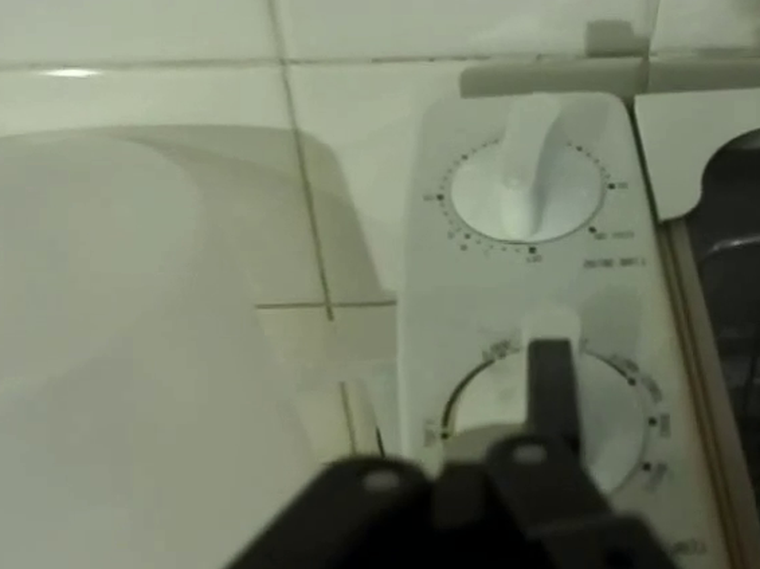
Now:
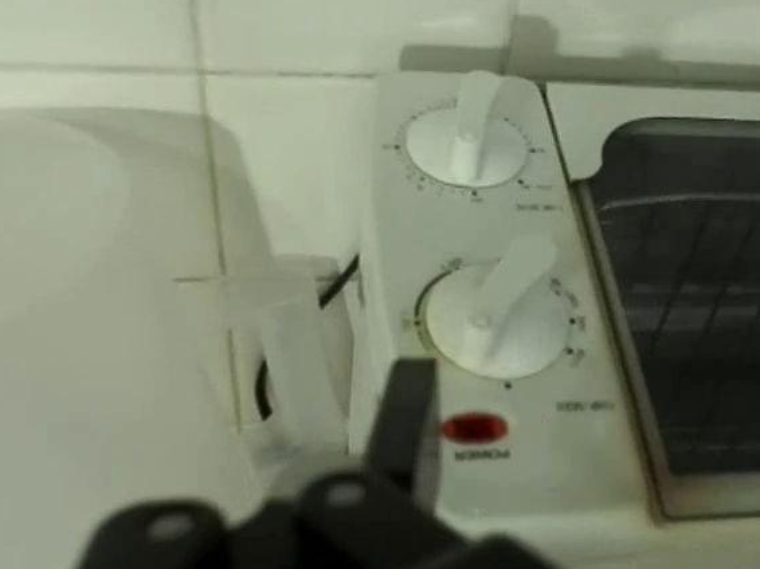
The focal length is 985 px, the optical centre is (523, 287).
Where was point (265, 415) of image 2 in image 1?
hidden
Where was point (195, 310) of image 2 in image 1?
[298, 347]
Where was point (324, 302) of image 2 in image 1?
hidden
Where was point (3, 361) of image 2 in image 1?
[53, 430]
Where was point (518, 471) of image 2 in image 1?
out of view
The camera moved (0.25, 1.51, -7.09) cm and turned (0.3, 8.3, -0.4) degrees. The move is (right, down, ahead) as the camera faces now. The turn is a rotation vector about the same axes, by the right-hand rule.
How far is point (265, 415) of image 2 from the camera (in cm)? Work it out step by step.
In image 1: hidden, so can't triangulate
Depth by eye ≈ 51.4 cm
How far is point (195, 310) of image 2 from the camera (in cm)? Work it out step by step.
In image 1: (298, 347)
Lens distortion: small
With the camera's turn undone = (298, 347) rotated by (-0.3, -8.3, 0.4) degrees = (141, 353)
Parallax in x = 141 - 195 = -54 px
Pixels from centre = 141 - 523 = -382 px
Depth = (focal length × move right - pixels from centre × move ahead) / parallax = (985 × 0.25 - (-382) × (-7.09)) / (-54) = (246.25 - 2708.38) / (-54) = -2462.13 / (-54) = 45.6 cm
